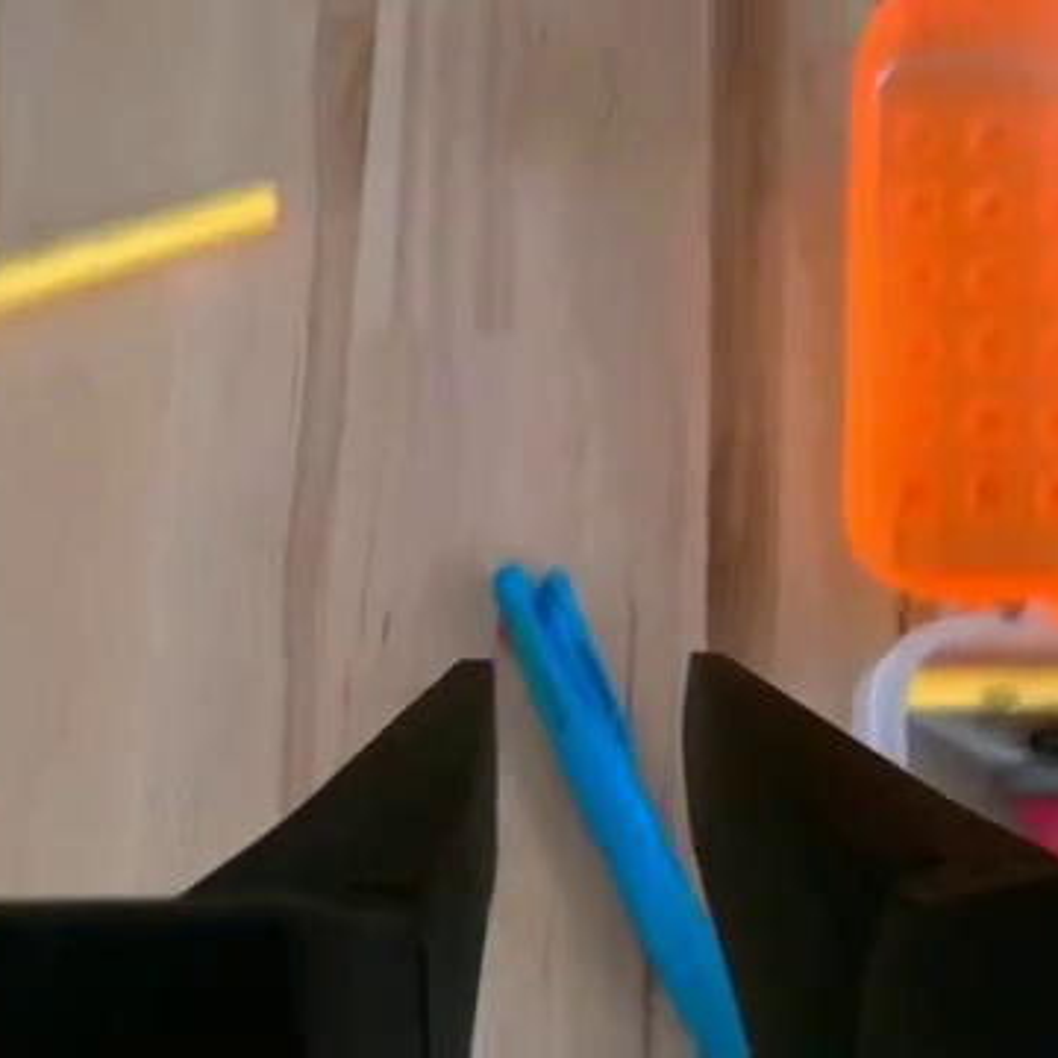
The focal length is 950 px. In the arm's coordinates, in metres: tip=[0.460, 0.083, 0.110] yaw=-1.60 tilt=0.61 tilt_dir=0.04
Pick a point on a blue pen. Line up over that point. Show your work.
Blue pen: at (615, 794)
Where the gripper would land: (565, 731)
Offset right in the picture: about 0.010 m
Offset up in the picture: about -0.014 m
Picture right, in the arm's axes = (cos(yaw), sin(yaw)) = (cos(-1.60), sin(-1.60)) = (-0.029, -1.000)
Picture up, in the arm's axes = (-sin(yaw), cos(yaw)) = (1.000, -0.029)
Move = offset right * picture right + offset up * picture up = 0.010 * (-0.029, -1.000) + (-0.014) * (1.000, -0.029) = (-0.014, -0.010) m
New position = tip + move = (0.460, 0.083) + (-0.014, -0.010) = (0.446, 0.073) m
Length of the move = sqrt((-0.014)^2 + (-0.010)^2) = 0.017 m
Already lined up (within 0.02 m)? 0.017 < 0.02, so yes
